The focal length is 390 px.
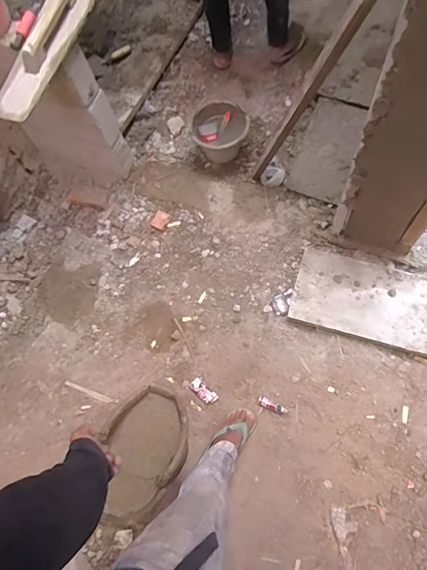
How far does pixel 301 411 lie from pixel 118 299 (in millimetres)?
825

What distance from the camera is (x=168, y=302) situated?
156.2 cm

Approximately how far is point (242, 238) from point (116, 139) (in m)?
0.63

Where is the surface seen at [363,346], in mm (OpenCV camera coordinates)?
(549, 227, 1376)

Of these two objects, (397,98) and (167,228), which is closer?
(397,98)

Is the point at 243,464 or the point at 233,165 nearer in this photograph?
the point at 243,464

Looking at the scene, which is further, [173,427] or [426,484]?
[426,484]

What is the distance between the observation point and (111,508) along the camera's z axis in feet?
3.05

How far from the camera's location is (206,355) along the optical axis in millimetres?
1455

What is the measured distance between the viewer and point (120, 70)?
2.01 metres

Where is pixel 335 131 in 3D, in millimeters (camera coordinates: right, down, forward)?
(536, -669, 1683)

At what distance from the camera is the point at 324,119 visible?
5.631 ft

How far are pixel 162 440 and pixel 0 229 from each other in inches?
49.41

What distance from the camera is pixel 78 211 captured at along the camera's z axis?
1.72 metres

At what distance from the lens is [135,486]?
37.09 inches

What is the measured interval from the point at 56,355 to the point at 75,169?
0.79 m

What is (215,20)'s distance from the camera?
6.194 feet

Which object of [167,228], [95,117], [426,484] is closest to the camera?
[426,484]

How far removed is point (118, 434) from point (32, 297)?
32.24 inches

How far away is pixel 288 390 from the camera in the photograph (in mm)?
1357

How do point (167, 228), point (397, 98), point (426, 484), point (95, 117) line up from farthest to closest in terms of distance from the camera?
point (167, 228)
point (95, 117)
point (426, 484)
point (397, 98)

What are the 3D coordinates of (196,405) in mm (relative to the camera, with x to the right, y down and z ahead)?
(-57, 430, 1384)

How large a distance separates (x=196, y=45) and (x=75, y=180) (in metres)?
1.00
